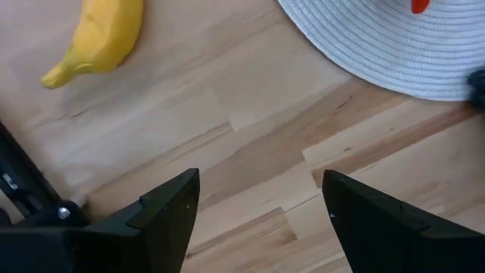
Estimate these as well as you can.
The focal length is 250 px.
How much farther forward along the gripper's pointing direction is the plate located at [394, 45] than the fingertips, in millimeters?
131mm
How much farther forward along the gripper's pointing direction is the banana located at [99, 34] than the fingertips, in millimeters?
85mm
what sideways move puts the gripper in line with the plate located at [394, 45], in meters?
0.121m to the right
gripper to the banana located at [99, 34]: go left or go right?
left
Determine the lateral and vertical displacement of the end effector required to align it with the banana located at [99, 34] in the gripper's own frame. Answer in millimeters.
110mm to the left; 66mm up
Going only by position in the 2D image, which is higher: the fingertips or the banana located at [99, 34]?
the banana located at [99, 34]
